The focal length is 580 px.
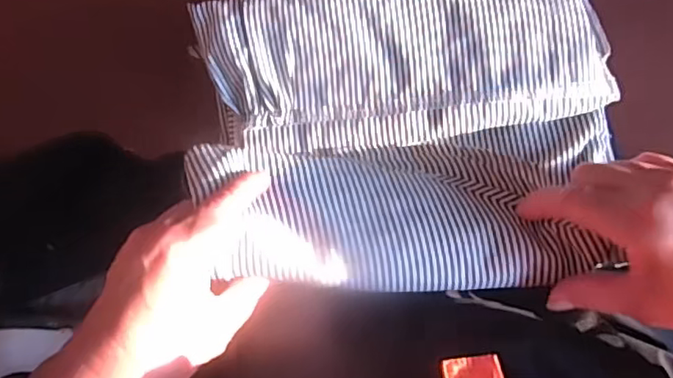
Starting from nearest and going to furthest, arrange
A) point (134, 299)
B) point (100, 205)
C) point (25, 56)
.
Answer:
1. point (134, 299)
2. point (100, 205)
3. point (25, 56)

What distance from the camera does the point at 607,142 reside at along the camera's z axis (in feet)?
1.290

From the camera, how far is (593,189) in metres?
0.300

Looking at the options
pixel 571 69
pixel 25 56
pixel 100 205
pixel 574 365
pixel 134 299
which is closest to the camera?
pixel 134 299

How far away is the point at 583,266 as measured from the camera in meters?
0.327

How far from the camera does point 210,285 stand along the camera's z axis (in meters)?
0.298

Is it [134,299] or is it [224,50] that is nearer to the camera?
[134,299]

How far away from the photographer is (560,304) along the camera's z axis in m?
0.327

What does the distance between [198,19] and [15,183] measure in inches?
9.29

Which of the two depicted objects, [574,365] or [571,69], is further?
[571,69]

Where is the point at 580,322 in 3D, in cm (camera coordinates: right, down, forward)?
(14.7, 8.1, 35.4)

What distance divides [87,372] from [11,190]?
300 millimetres

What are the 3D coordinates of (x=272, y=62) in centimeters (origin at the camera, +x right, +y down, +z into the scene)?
(-4.3, -8.5, 38.4)

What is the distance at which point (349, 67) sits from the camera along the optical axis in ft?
1.254

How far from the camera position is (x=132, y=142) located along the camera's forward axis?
177.5 cm

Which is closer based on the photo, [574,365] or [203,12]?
[574,365]

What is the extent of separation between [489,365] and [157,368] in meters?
0.163

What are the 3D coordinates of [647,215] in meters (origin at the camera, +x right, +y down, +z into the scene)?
(0.146, 0.012, 0.273)

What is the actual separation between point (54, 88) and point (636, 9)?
170.0 cm

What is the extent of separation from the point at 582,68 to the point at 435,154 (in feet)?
0.356

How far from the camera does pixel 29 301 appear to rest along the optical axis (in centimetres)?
49.3

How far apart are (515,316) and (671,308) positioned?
0.095 m

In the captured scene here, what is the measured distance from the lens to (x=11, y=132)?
155.4 centimetres
